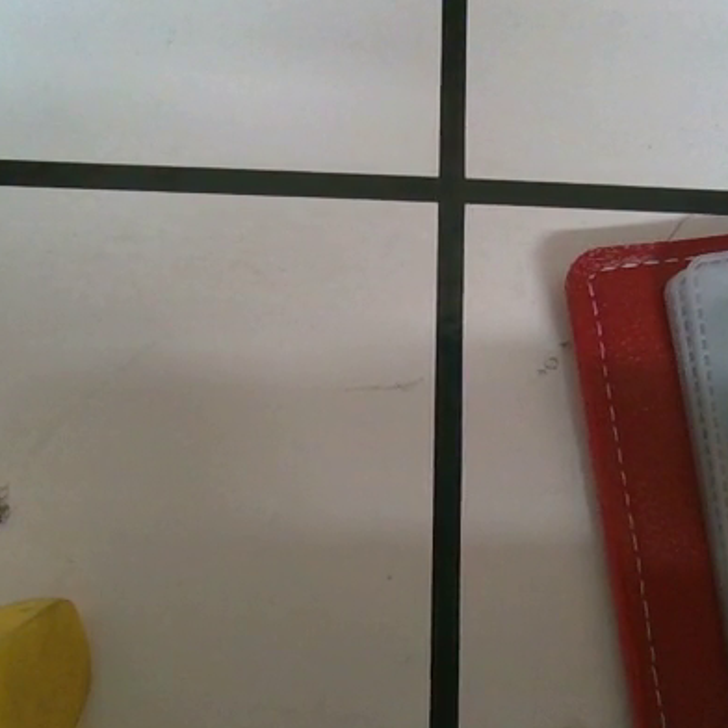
1. At what distance from the camera does the red card holder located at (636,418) appear? Give it in mm. No need to be exact. Format: JSON
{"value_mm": 105}
2. Give me the in-plane correction for aiming the gripper at the red card holder. Give it in mm. No need to be exact. Format: JSON Use signs: + is right and up.
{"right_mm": 27, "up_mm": 20}
